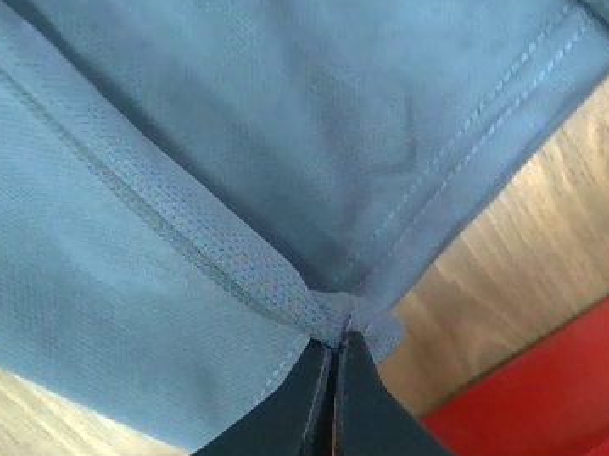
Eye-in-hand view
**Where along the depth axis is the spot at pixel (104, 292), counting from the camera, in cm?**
18.0

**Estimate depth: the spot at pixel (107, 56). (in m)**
0.161

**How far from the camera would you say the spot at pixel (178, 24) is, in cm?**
15.9

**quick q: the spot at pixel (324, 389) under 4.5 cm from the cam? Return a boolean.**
false

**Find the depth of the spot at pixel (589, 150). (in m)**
0.183

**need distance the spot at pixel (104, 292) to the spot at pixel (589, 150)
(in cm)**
13.9

